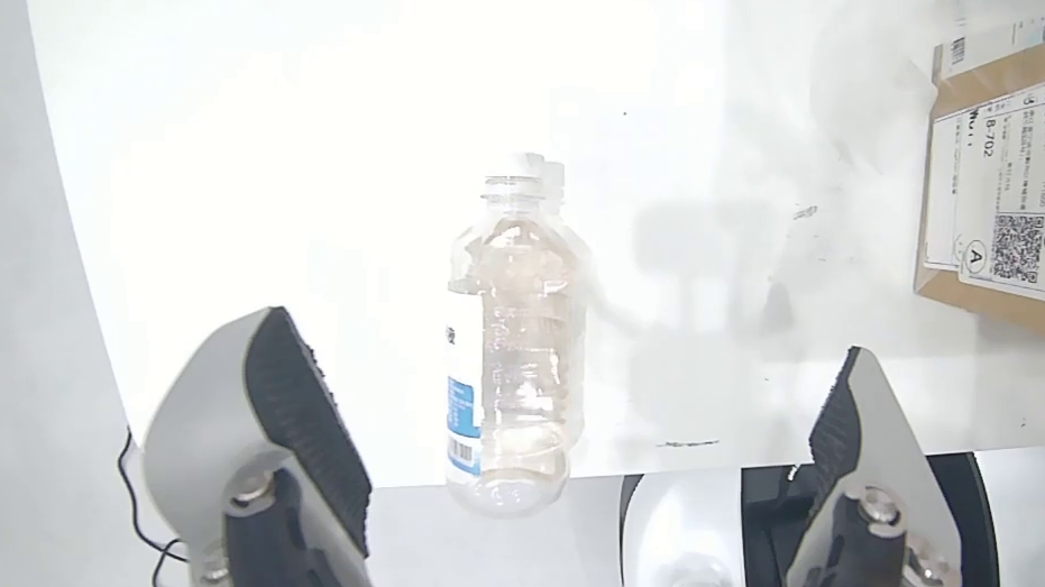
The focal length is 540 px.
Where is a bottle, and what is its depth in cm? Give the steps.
Pixel: (513, 302)
Edges: (514, 155), (514, 515)
Size in the image = 515 - 155 = 360 px
Physical size ~ 19.0 cm
Depth = focal length * physical size / size in the image = 540 * 19.0 / 360 = 28.5 cm
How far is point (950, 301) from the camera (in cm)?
25.9
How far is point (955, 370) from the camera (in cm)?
29.8
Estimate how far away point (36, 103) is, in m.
0.956
